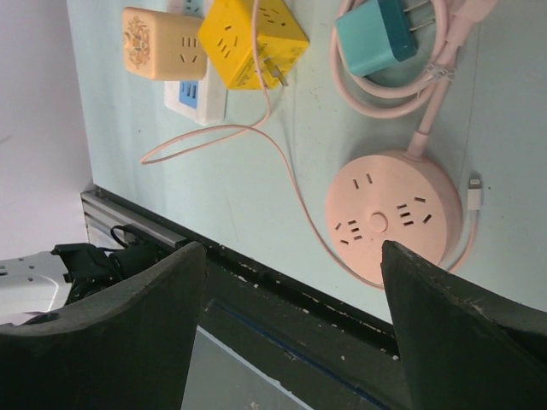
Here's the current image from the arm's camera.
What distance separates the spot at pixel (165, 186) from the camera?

I'd estimate 54 cm.

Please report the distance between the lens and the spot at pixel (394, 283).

Maybe 13 cm.

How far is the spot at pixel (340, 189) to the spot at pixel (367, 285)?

approx 10 cm

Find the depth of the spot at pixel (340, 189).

The camera is 29 cm from the spot at pixel (340, 189).

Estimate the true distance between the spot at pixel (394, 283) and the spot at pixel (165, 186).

It comes to 46 cm.

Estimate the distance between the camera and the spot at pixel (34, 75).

I'd say 70 cm.

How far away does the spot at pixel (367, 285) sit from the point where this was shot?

It's 32 cm away.

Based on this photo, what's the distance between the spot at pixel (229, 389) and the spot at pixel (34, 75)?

Around 65 cm.

